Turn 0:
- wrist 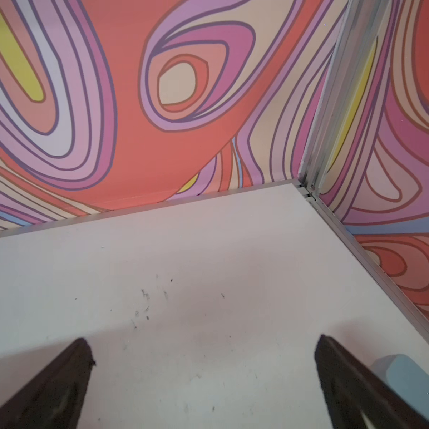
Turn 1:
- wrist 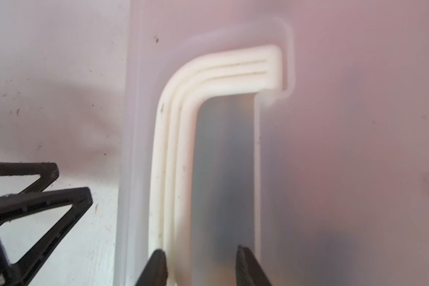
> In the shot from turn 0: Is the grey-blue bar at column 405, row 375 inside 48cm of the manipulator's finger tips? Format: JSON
{"answer": true}
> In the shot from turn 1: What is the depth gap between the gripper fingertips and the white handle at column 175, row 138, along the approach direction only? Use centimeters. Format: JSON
{"answer_cm": 3.0}
